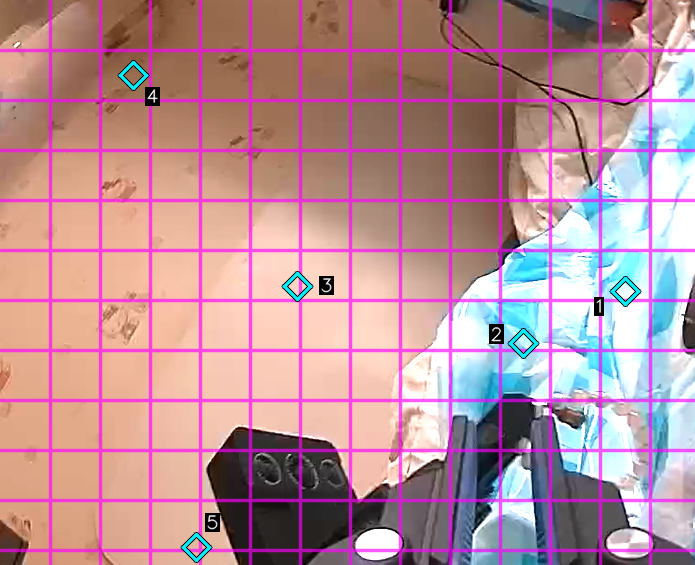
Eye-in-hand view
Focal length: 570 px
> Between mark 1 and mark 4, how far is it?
156.2 centimeters.
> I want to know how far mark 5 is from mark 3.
54.1 centimeters.
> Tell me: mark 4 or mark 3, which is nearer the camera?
Mark 3.
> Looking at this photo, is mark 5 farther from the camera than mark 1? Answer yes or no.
Yes.
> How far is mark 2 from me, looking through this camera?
61.8 centimeters.
